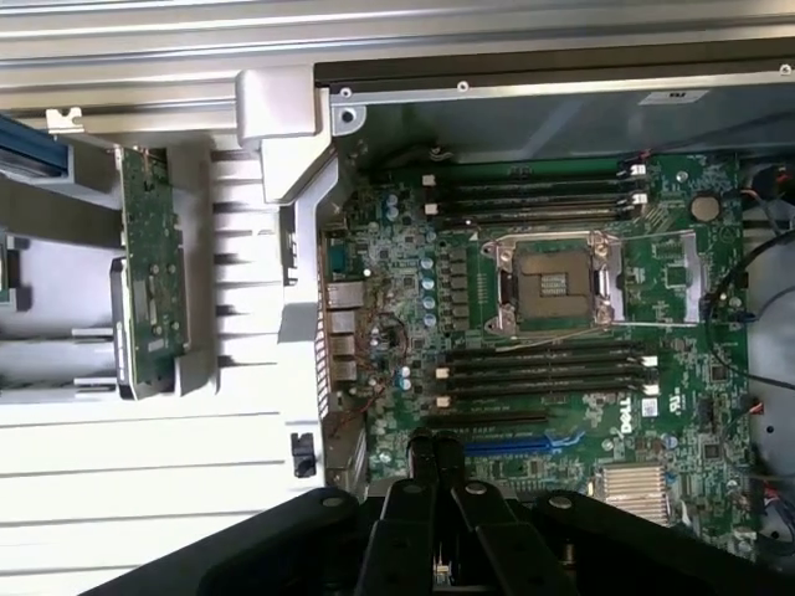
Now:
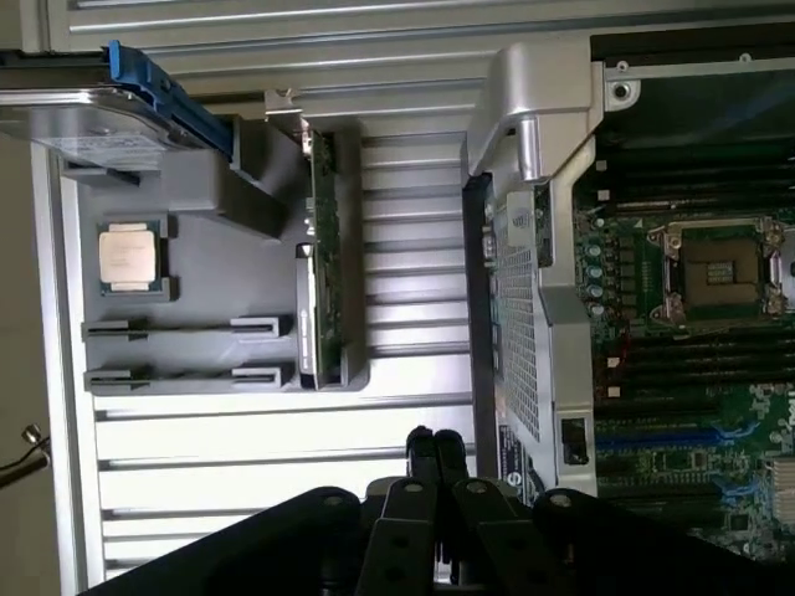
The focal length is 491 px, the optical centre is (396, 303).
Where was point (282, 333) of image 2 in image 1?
hidden
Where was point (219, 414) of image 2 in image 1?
[74, 421]
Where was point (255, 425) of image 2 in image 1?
[109, 432]
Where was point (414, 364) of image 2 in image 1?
[262, 373]
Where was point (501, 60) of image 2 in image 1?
[238, 86]
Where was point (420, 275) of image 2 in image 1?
[268, 286]
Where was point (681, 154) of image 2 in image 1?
[513, 169]
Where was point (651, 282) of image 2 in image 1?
[486, 294]
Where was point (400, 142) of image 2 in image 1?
[249, 156]
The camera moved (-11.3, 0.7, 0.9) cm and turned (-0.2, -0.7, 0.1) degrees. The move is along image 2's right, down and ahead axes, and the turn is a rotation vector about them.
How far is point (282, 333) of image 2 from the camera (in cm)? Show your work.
In image 1: hidden, so can't triangulate
Estimated depth ≈ 35.3 cm
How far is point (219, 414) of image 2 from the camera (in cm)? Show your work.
In image 1: (74, 421)
Lens distortion: small
Corrected for the turn = (74, 421) rotated by (0.2, 0.7, -0.1) degrees = (83, 419)
Shift in x = 83 − 219 = -136 px
Pixels from centre = 83 − 396 = -313 px
Depth = (focal length × move right − pixels from centre × move ahead) / shift = (491 × (-11.3) − (-313) × 0.9) / (-136) = (-5548.3 − (-281.7)) / (-136) = -5266.6 / (-136) = 38.7 cm
